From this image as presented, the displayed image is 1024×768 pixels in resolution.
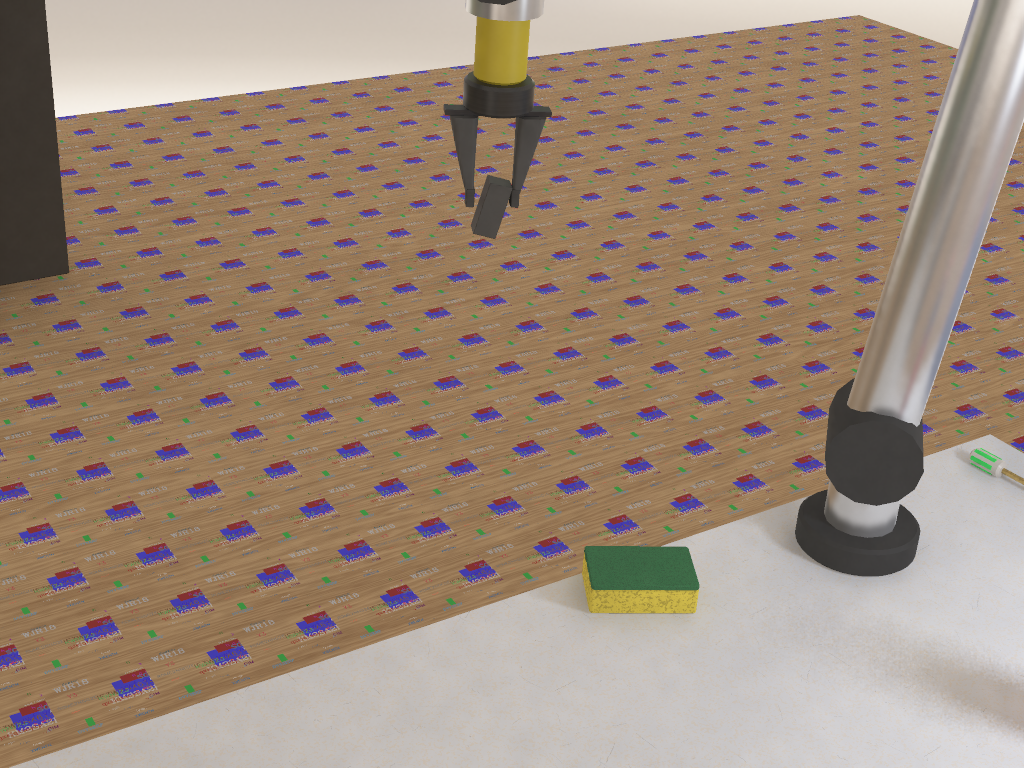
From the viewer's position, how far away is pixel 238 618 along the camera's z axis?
2.93 meters

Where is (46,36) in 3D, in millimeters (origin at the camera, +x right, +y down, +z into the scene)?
(-1221, -912, 3971)

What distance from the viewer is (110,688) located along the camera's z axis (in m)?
2.73

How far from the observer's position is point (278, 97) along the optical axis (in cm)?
581.9

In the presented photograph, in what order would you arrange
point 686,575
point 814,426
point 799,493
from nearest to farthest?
1. point 686,575
2. point 799,493
3. point 814,426

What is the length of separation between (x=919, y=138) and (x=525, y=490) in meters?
3.08

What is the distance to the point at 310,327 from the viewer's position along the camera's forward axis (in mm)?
4074

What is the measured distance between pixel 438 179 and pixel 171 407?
175.1cm

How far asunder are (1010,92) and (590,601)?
2.117ft

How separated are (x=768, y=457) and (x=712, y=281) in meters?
1.02

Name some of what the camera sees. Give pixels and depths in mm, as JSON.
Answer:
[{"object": "box", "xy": [491, 206], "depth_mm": 1611}]

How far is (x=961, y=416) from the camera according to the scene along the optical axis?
12.563 ft

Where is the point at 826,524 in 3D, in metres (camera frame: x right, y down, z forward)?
(0.349, 0.156, 1.678)

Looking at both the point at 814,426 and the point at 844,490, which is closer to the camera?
the point at 844,490

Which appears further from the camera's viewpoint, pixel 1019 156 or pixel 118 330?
pixel 1019 156

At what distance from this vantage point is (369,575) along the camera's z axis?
3.08 meters

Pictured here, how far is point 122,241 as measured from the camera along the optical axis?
14.815ft

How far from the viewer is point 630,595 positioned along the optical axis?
5.112ft
